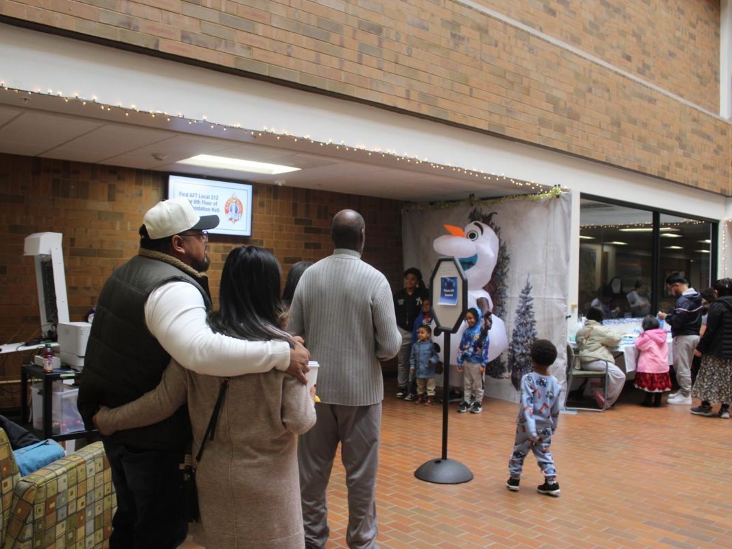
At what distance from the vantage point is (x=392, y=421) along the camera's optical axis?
278 inches

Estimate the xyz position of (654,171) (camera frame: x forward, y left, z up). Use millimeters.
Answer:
(9568, -4263, 1517)

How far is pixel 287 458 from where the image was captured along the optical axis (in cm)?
209

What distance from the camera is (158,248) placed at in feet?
7.21

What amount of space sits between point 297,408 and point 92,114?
348 centimetres

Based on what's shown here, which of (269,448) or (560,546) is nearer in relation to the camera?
(269,448)

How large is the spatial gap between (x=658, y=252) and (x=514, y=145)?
4.22 meters

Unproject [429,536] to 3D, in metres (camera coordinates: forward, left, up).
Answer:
(3.89, -0.38, -1.58)

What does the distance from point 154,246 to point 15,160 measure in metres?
4.95

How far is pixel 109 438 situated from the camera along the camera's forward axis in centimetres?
214

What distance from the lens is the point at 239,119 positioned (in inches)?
197

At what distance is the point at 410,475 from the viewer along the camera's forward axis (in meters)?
5.11

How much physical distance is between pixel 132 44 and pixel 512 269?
5578mm

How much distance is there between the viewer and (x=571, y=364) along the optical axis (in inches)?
310

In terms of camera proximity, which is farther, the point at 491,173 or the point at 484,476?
the point at 491,173

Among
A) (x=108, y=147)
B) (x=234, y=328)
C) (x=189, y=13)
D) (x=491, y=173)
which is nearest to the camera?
(x=234, y=328)

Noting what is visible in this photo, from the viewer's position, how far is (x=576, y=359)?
809cm

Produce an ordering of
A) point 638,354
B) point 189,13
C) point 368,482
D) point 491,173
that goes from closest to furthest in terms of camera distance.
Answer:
point 368,482, point 189,13, point 491,173, point 638,354

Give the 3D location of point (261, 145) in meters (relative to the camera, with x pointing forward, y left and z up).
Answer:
(5.68, 0.91, 1.13)

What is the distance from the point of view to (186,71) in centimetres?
471

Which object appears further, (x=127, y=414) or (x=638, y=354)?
(x=638, y=354)

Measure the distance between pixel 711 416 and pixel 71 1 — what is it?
7764 mm

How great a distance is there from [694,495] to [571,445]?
1515 mm
